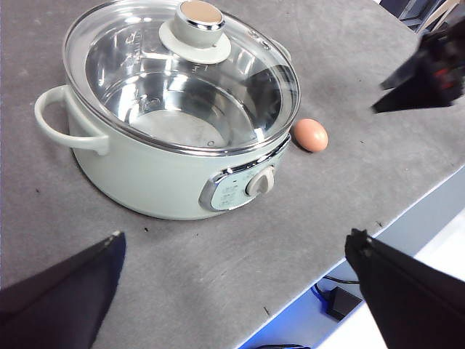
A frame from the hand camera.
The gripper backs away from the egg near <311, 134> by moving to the left.
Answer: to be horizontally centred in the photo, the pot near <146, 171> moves right.
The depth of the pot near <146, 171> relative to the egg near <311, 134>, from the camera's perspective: closer.
